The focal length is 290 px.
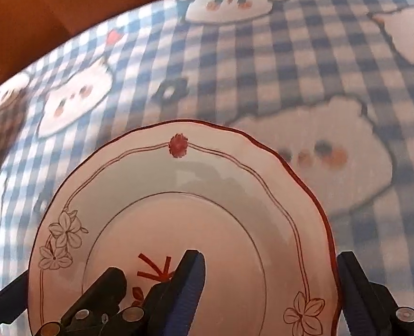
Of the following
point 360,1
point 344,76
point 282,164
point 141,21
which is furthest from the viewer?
point 141,21

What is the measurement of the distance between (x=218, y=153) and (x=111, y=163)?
0.07 meters

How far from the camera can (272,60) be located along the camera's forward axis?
0.20 metres

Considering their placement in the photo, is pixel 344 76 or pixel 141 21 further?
pixel 141 21

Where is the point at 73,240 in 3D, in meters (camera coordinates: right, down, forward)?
(-0.085, 0.043, 0.165)

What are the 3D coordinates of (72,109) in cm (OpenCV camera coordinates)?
(-13.3, -5.7, 26.1)

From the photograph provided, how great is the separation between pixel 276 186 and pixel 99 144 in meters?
0.16

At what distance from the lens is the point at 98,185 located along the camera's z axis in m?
0.17

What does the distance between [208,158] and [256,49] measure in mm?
114

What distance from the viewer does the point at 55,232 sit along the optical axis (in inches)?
6.40

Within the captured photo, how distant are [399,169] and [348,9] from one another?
0.503 feet

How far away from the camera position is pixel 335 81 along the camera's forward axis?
0.18 meters

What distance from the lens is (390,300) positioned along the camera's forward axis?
0.07 m

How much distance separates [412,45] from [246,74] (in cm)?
13.3

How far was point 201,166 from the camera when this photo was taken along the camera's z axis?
151mm

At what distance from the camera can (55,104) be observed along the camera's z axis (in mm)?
280

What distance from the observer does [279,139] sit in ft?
0.57

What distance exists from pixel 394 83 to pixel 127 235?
0.20 m

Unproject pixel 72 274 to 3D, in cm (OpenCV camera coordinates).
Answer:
(-8.6, 6.3, 16.0)

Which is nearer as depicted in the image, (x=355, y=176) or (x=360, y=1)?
(x=355, y=176)

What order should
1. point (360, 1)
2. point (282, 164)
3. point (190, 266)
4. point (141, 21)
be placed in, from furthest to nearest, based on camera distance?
point (141, 21), point (360, 1), point (282, 164), point (190, 266)

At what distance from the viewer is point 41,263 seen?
15.5cm

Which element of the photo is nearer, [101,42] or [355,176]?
[355,176]
